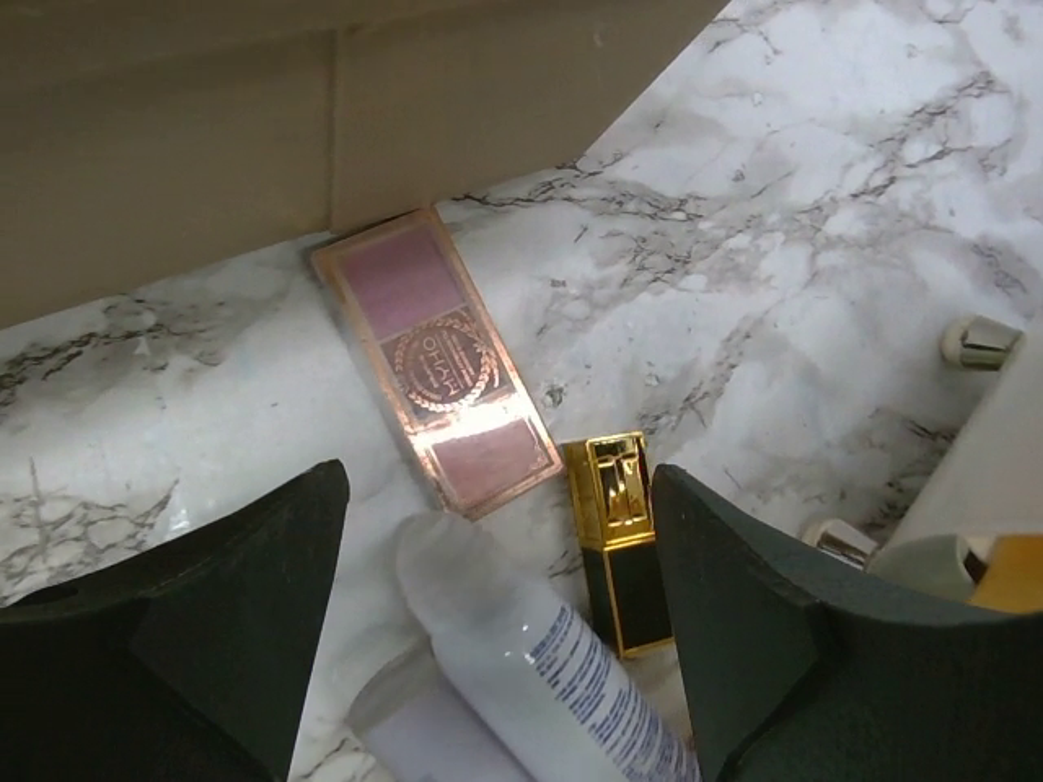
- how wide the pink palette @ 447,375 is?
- My estimate is 44 millimeters.
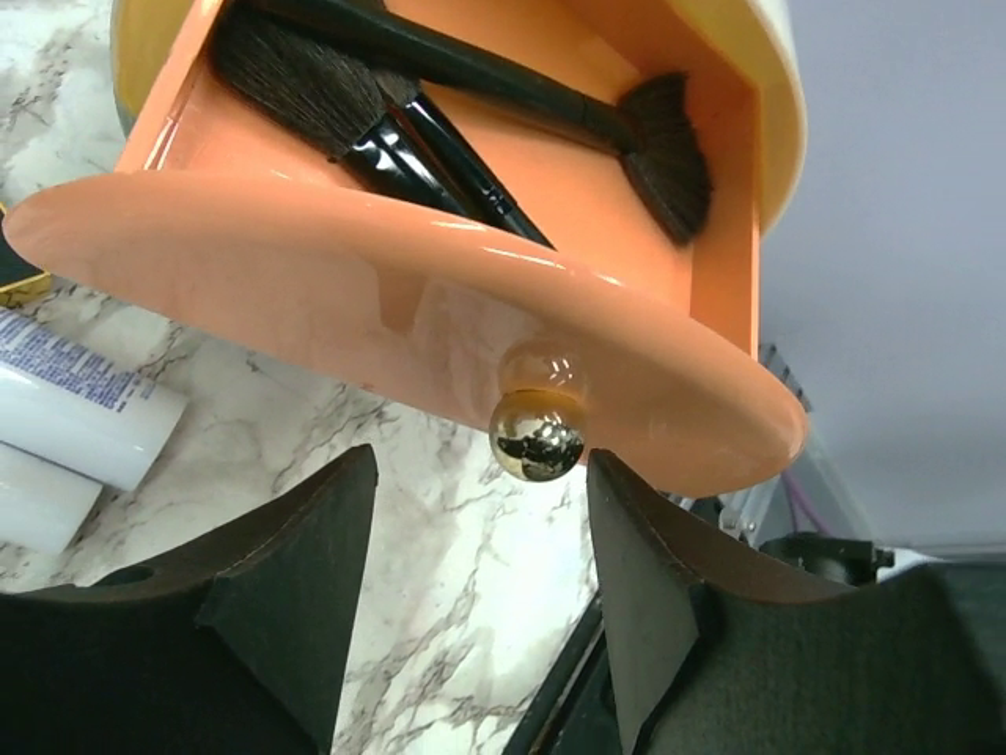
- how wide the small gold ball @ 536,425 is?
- My estimate is 20 millimeters.
